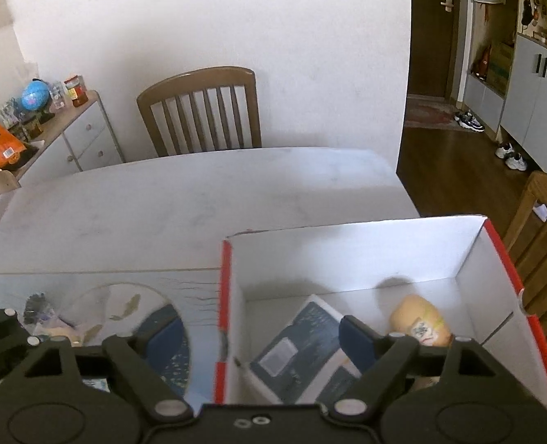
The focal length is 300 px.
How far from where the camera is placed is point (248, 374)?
0.235 meters

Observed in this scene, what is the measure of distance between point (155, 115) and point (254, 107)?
0.396 metres

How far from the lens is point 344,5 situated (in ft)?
2.846

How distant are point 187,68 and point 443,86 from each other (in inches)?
101.64

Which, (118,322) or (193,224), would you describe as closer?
(118,322)

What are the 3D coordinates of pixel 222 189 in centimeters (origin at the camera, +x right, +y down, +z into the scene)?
(-8.6, -5.7, 51.7)

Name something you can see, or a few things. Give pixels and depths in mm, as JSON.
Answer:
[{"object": "grey-blue pouch", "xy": [301, 354], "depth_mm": 250}, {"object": "tan bun", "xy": [420, 321], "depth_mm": 262}, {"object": "table", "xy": [186, 190], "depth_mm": 527}, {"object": "patterned mat", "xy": [125, 296], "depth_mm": 374}, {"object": "chair", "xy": [203, 108], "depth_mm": 1151}]

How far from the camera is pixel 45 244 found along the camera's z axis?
0.476 m

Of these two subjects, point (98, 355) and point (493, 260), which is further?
point (493, 260)

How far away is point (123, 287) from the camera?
386mm

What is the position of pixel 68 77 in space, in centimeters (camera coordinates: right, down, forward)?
(-90.0, -67.4, 101.8)

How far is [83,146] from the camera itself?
103.0 centimetres

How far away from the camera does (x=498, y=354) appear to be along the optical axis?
0.230m

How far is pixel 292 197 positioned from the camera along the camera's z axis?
19.12 inches

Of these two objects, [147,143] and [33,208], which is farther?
[147,143]

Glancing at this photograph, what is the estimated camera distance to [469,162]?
1.835 m

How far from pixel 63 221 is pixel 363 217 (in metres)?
0.570

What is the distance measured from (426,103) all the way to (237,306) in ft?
9.597
